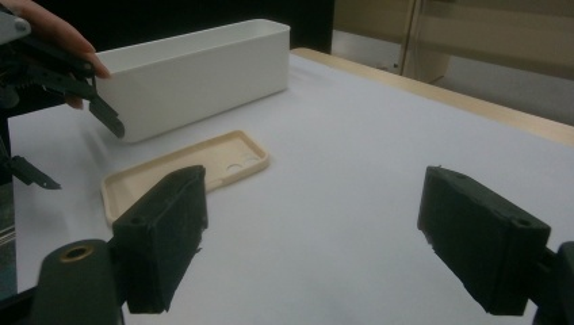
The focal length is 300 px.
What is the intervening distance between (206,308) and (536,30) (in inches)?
68.52

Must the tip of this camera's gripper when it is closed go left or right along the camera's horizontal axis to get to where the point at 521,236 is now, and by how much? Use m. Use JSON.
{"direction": "right", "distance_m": 0.042}

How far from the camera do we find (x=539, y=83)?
198.0cm

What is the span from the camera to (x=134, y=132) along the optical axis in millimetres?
364

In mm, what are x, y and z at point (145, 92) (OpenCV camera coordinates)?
(-167, -82, 348)

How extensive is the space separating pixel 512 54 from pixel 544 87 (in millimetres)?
817

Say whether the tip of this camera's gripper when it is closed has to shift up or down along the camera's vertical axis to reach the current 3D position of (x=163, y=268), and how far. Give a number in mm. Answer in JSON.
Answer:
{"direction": "down", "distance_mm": 18}

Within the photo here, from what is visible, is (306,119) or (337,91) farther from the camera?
(337,91)

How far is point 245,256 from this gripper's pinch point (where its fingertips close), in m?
0.148

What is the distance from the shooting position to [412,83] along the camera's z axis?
20.75 inches

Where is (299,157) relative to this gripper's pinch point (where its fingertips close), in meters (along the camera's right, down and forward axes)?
(0.006, -0.012, 0.226)

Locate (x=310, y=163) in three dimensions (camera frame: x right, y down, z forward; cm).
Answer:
(2.7, 0.1, 32.9)

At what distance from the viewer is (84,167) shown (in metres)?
0.344

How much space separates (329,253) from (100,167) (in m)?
0.282

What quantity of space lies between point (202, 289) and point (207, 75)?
0.270 m

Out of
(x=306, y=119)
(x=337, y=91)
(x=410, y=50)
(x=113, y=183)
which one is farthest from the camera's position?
(x=410, y=50)

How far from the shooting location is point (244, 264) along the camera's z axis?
9.08 inches

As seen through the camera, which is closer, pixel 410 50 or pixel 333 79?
pixel 333 79

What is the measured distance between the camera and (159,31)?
94.1 centimetres

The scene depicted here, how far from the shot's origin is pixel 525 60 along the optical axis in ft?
4.519

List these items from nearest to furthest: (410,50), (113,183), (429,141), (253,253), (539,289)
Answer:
(539,289)
(253,253)
(113,183)
(429,141)
(410,50)

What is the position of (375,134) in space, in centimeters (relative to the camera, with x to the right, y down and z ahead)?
(11.1, -3.4, 36.8)

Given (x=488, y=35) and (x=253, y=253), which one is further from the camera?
(x=488, y=35)

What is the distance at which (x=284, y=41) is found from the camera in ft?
1.408

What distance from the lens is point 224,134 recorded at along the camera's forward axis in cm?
36.7

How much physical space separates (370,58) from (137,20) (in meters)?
2.021

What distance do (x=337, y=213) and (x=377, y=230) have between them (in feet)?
0.122
